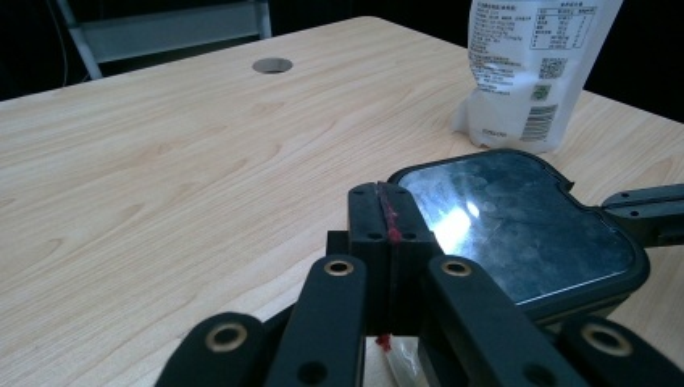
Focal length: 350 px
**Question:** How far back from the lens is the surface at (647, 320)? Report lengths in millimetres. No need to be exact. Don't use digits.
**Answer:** One hundred ninety-three millimetres

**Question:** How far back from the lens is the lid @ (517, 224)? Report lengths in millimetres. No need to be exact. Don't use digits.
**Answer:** One hundred twenty-four millimetres

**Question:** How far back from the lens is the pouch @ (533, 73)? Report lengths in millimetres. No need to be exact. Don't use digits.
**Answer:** Two hundred sixty-two millimetres

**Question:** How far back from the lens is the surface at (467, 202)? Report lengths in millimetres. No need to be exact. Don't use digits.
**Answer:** One hundred thirty-nine millimetres

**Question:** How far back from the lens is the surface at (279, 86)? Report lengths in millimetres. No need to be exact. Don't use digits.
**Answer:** Three hundred ninety-one millimetres

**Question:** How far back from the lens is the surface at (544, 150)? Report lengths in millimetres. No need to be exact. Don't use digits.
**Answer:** Three hundred four millimetres

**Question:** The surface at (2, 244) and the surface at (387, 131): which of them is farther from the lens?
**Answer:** The surface at (387, 131)

